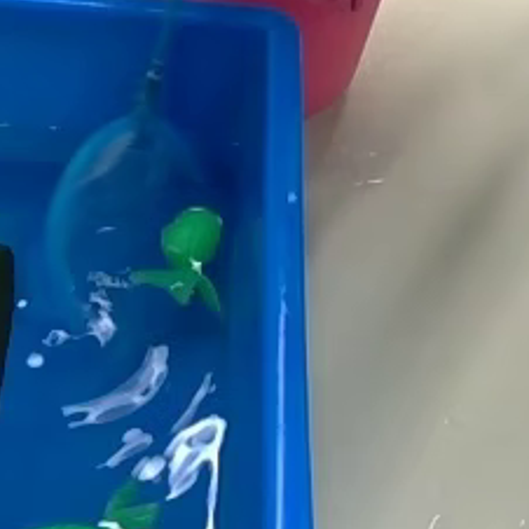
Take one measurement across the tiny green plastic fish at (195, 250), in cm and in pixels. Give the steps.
Real size: about 3.1 cm
Endpoints: (173, 298), (214, 211)
Size in pixels = sqrt((214 - 173)^2 + (298 - 211)^2) = 96 px
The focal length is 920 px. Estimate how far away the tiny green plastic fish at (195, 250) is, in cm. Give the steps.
Distance from the camera = focal length * real size / size in pixels = 920 * 3.1 / 96 = 29.7 cm
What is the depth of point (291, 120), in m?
0.258
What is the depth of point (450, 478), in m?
0.275
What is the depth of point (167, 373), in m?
0.264
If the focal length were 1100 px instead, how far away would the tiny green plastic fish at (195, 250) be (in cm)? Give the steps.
Distance from the camera = focal length * real size / size in pixels = 1100 * 3.1 / 96 = 35.5 cm
